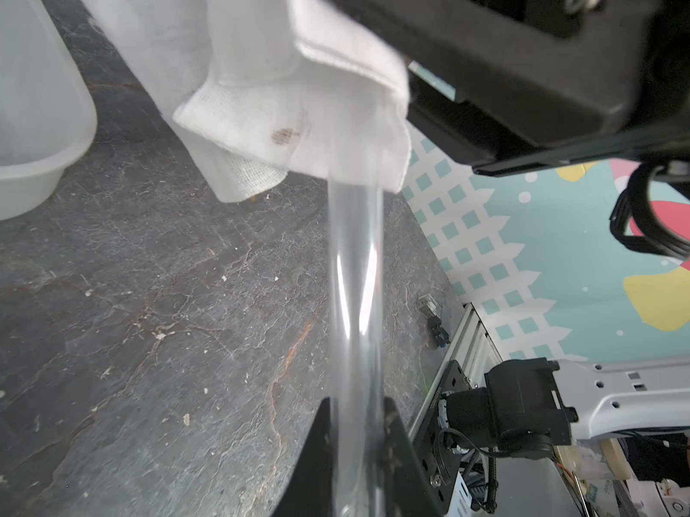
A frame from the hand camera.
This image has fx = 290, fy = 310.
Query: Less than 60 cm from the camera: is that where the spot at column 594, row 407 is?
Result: Yep.
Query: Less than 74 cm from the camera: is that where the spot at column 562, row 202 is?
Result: Yep.
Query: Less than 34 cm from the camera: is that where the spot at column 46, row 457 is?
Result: Yep.
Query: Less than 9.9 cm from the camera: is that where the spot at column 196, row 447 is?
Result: Nope.
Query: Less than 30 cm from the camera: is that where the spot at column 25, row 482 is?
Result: Yep.
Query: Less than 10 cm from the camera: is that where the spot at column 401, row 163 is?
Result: Yep.
